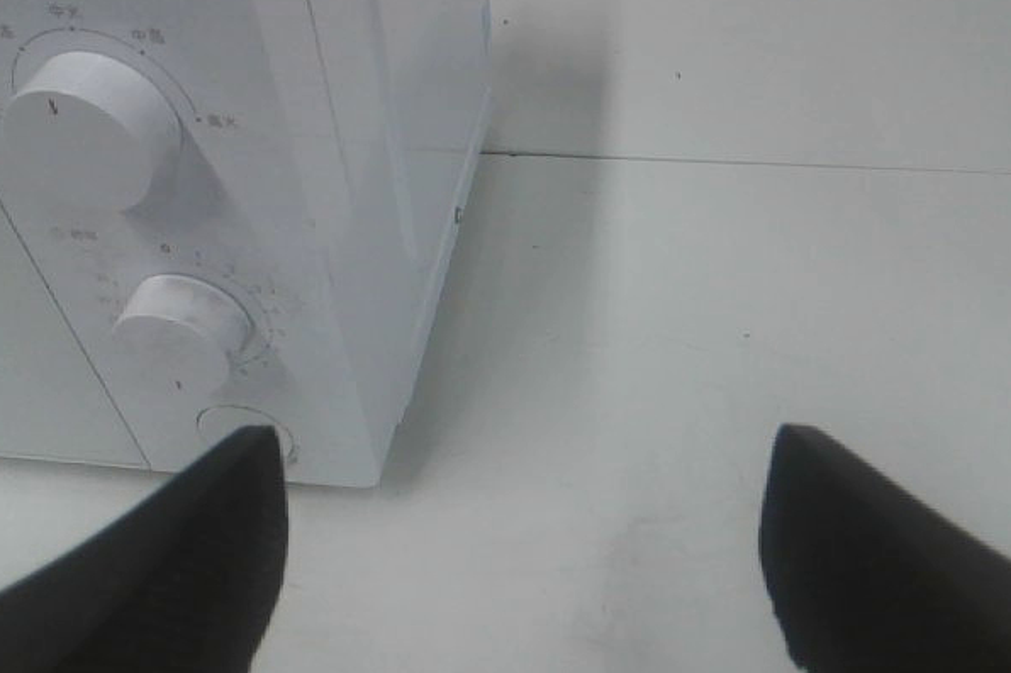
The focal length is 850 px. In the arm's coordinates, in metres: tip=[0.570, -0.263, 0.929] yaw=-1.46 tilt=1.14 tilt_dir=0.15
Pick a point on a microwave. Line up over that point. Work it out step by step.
Microwave: at (163, 233)
Spot straight below the gripper: below the picture
Error right in the picture: about -0.104 m
Error up in the picture: about 0.119 m
Picture right, in the arm's axes = (cos(yaw), sin(yaw)) = (cos(-1.46), sin(-1.46)) = (0.111, -0.994)
Picture up, in the arm's axes = (-sin(yaw), cos(yaw)) = (0.994, 0.111)
Move = error right * picture right + error up * picture up = -0.104 * (0.111, -0.994) + 0.119 * (0.994, 0.111) = (0.107, 0.117) m
Goal = tip + move = (0.570, -0.263) + (0.107, 0.117) = (0.677, -0.146) m
Length of the move = sqrt(0.107^2 + 0.117^2) = 0.159 m
Lined up already (within 0.02 m)? 0.159 >= 0.02, so no
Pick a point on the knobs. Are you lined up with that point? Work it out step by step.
Knobs: at (182, 326)
Spot straight below the gripper: below the picture
Error right in the picture: about -0.101 m
Error up in the picture: about 0.101 m
Picture right, in the arm's axes = (cos(yaw), sin(yaw)) = (cos(-1.46), sin(-1.46)) = (0.111, -0.994)
Picture up, in the arm's axes = (-sin(yaw), cos(yaw)) = (0.994, 0.111)
Move = error right * picture right + error up * picture up = -0.101 * (0.111, -0.994) + 0.101 * (0.994, 0.111) = (0.089, 0.112) m
Goal = tip + move = (0.570, -0.263) + (0.089, 0.112) = (0.659, -0.151) m
Length of the move = sqrt(0.089^2 + 0.112^2) = 0.143 m
Lined up (within 0.02 m)? 0.143 >= 0.02, so no
